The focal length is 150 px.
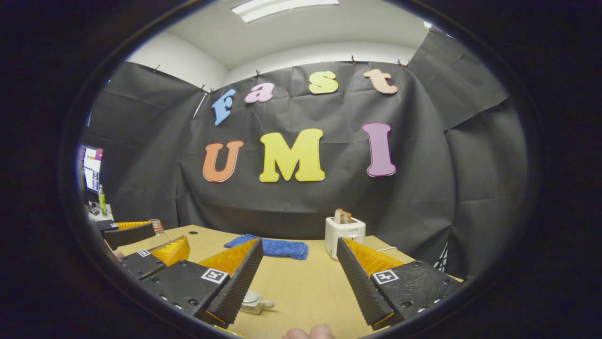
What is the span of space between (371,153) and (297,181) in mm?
385

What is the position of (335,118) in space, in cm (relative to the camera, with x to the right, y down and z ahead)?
(17.4, -33.7, 73.9)

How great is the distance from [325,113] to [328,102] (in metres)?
0.09

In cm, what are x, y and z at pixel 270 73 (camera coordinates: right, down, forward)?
(-26.1, -92.2, 93.3)

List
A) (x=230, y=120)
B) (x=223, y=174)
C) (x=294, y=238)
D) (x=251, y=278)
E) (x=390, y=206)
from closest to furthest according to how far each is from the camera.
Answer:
(x=251, y=278), (x=390, y=206), (x=294, y=238), (x=223, y=174), (x=230, y=120)

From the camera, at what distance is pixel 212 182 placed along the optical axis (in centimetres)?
79.7

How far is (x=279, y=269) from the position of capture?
40.4 centimetres

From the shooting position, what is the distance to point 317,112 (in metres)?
0.78

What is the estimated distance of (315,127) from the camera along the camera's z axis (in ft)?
2.48

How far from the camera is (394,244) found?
57.0cm

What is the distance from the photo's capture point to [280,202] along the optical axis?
725 millimetres

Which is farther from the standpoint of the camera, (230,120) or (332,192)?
(230,120)

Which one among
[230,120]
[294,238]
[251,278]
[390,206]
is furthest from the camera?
[230,120]

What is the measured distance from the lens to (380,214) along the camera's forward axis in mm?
627

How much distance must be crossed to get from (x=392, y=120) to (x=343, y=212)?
590 millimetres

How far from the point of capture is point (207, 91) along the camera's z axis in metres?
1.03

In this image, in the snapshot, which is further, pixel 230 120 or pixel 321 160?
pixel 230 120

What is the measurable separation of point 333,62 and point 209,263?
1353 mm

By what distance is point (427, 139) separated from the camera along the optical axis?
0.57 metres

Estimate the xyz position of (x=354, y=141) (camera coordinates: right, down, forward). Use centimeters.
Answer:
(25.1, -17.9, 68.1)

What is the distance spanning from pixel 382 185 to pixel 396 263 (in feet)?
2.05

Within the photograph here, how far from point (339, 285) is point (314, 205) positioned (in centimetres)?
44.0
